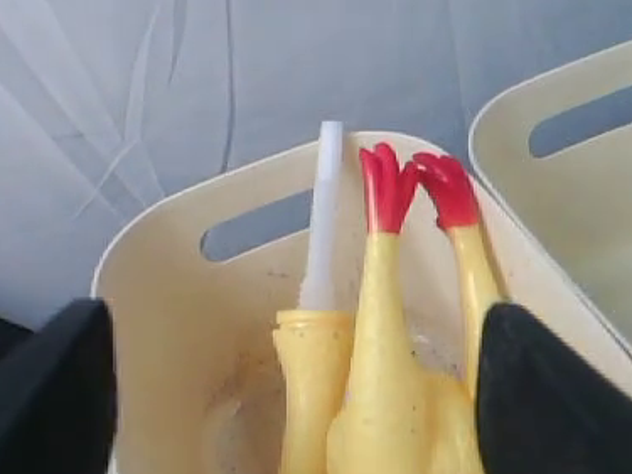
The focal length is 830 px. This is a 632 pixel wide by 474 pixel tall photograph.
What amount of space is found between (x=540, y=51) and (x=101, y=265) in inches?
16.10

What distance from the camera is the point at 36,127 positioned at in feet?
1.85

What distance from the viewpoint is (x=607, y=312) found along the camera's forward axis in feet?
1.60

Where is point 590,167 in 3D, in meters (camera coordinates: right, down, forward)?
(0.153, -0.039, 0.467)

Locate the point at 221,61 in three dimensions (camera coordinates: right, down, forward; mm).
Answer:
(-65, -120, 559)

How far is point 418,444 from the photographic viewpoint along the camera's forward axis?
1.093ft

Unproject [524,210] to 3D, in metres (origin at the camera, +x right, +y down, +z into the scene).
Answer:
(0.115, -0.015, 0.463)

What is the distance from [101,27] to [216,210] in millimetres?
178

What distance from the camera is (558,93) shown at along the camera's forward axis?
1.402 ft

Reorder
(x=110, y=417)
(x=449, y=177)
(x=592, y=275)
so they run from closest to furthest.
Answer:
(x=110, y=417), (x=449, y=177), (x=592, y=275)

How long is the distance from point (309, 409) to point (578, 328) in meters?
0.13

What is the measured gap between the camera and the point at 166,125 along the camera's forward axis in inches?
23.07

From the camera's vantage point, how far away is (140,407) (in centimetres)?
36.0

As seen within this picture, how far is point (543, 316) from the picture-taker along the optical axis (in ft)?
1.12

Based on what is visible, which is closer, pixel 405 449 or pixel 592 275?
pixel 405 449

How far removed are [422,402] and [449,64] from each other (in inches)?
13.65

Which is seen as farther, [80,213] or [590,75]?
[80,213]

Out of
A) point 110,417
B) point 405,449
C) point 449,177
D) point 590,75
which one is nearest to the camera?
point 110,417

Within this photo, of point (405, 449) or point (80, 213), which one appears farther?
point (80, 213)

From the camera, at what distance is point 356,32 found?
0.58m

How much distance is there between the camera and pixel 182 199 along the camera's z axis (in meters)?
0.41

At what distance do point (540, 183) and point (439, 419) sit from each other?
0.17 metres

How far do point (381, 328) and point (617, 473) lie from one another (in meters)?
0.26
